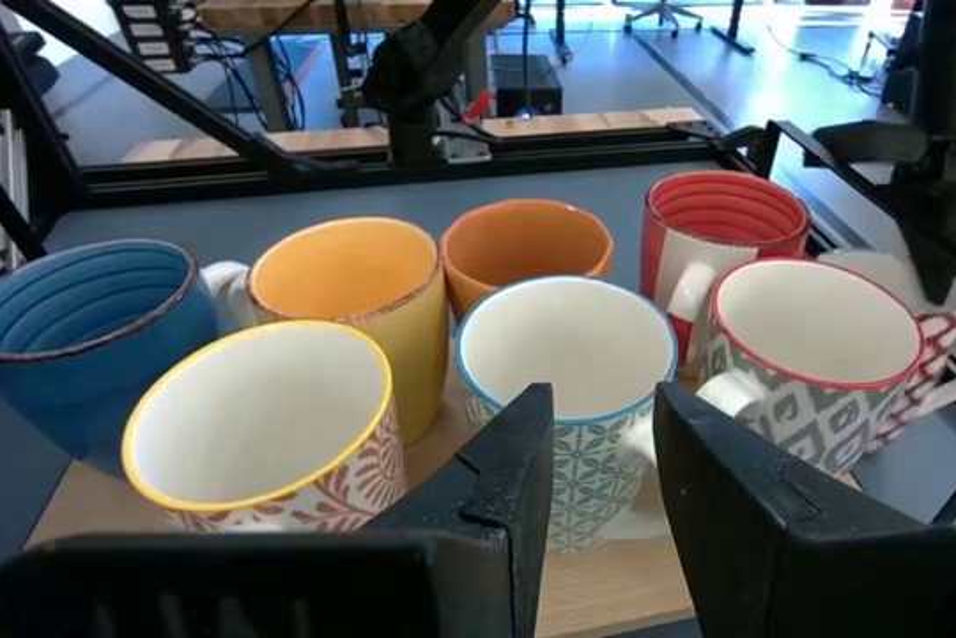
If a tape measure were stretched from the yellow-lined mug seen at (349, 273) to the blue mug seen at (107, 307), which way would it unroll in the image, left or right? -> Left.
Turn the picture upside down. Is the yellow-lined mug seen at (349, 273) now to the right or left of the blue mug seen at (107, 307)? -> Left.
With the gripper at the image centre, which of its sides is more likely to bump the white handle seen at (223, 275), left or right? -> Left.
